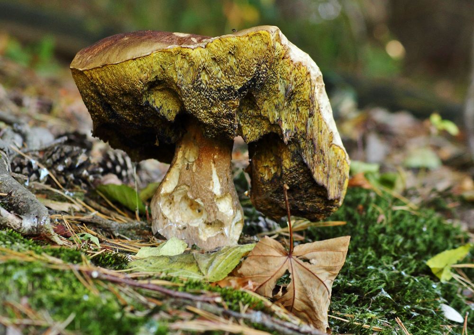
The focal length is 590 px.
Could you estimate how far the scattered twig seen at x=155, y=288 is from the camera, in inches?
It's about 9.8 in away.

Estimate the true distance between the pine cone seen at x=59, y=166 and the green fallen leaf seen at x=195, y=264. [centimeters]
Just about 14.7 cm.

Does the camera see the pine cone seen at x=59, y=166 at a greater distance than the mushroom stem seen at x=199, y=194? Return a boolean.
True

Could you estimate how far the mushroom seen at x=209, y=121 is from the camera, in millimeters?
It's about 302 mm away.

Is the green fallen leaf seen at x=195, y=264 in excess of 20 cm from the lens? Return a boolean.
True

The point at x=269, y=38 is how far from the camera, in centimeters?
Close to 27.2 cm.

